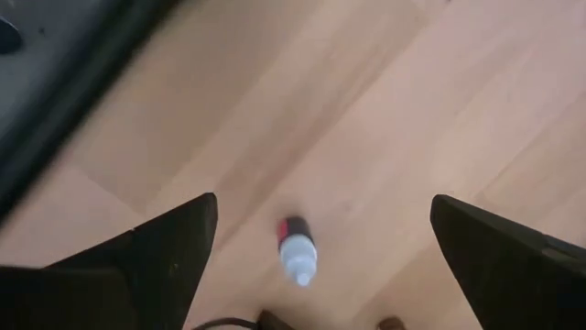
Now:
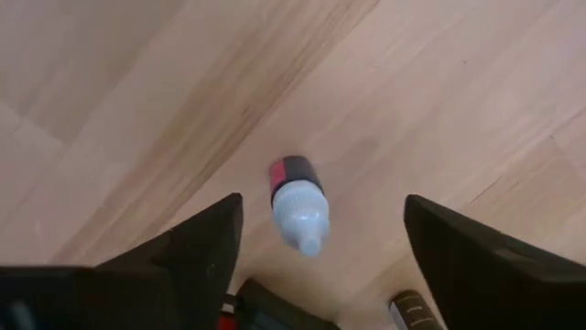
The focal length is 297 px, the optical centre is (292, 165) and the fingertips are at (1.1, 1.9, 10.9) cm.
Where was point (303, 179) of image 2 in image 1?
[299, 233]
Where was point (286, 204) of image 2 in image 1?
[289, 253]
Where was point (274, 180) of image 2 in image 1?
[280, 234]
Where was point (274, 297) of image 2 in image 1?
[282, 323]
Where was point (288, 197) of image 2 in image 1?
[291, 248]
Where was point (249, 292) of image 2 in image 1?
[265, 320]
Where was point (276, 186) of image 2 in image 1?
[282, 238]
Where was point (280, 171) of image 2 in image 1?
[284, 229]
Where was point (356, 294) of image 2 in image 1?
[351, 320]
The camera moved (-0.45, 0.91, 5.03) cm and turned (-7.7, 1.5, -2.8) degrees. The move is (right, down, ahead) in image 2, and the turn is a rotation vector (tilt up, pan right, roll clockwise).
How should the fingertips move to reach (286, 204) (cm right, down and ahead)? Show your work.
Match in image 1: (289, 253)
Lens distortion: small
Corrected for the turn = (289, 253) rotated by (7.7, -1.5, 2.8) degrees = (278, 211)
Parallax in x = 278 - 286 = -8 px, too small to triangulate
Depth by eye ~ 9.1 cm
Right of the camera = (x - centre x) * depth / focal length = (286 - 292) * 9.1 / 297 = -0.2 cm
Down from the camera = (y - centre y) * depth / focal length = (204 - 165) * 9.1 / 297 = 1.2 cm
From the fingertips = (right, down, depth) - fingertips = (-0.2, 1.2, 9.1) - (1.1, 1.9, 10.9) = (-1.3, -0.7, -1.8) cm
Between the fingers? maybe
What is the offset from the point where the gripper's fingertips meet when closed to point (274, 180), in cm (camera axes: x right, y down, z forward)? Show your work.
Match in image 1: (280, 234)
Lens distortion: small
Corrected for the turn = (280, 234) rotated by (7.7, -1.5, 2.8) degrees = (270, 192)
Parallax in y = 192 - 180 = 12 px
Pixels from centre = 192 - 165 = 27 px
Depth = (focal length * move down - pixels from centre * move ahead) / parallax = (297 * 0.91 - 27 * 5.03) / 12 = (270.27 - 135.81) / 12 = 134.46 / 12 = 11.2 cm
Right of the camera = (x - centre x) * depth / focal length = (274 - 292) * 11.2 / 297 = -0.7 cm
Down from the camera = (y - centre y) * depth / focal length = (180 - 165) * 11.2 / 297 = 0.6 cm
From the fingertips = (right, down, depth) - fingertips = (-0.7, 0.6, 11.2) - (1.1, 1.9, 10.9) = (-1.8, -1.3, 0.3) cm
Between the fingers? maybe
